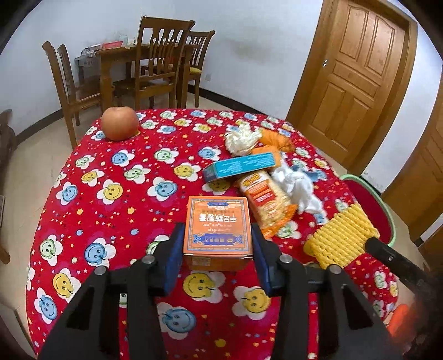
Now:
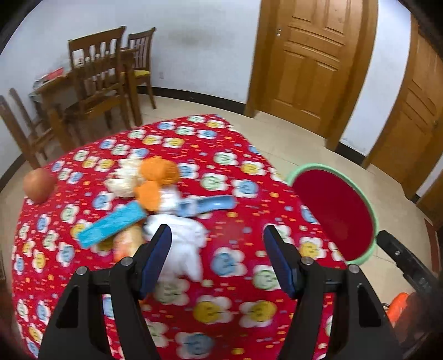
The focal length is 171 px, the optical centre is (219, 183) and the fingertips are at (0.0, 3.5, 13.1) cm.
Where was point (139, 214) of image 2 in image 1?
[273, 162]
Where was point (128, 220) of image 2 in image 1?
[265, 164]
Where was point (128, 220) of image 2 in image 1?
[266, 164]
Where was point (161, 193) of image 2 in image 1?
[280, 156]
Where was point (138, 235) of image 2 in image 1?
[270, 178]
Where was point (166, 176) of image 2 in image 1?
[287, 145]
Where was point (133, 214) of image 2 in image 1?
[269, 160]
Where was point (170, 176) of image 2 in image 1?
[289, 146]
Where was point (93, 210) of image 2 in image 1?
[199, 158]
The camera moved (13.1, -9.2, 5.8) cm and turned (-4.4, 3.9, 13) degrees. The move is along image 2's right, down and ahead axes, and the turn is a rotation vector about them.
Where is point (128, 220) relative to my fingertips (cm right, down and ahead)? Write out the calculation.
Same point in image 1: (265, 164)
Lens distortion: too large to triangulate
Depth by eye ≈ 15.8 cm
Right of the camera ≈ -9.6 cm
Down from the camera ≈ 4.0 cm
Offset = (right, down, depth) - fingertips = (-9.6, 4.0, 15.8) - (0.0, 3.5, 13.1) = (-9.6, 0.5, 2.7) cm
Between the fingers? no
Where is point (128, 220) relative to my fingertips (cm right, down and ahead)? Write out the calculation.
Same point in image 1: (266, 164)
Lens distortion: too large to triangulate
Depth by eye ≈ 15.8 cm
Right of the camera ≈ -9.6 cm
Down from the camera ≈ 3.9 cm
Offset = (right, down, depth) - fingertips = (-9.6, 3.9, 15.8) - (0.0, 3.5, 13.1) = (-9.6, 0.4, 2.7) cm
Between the fingers? no
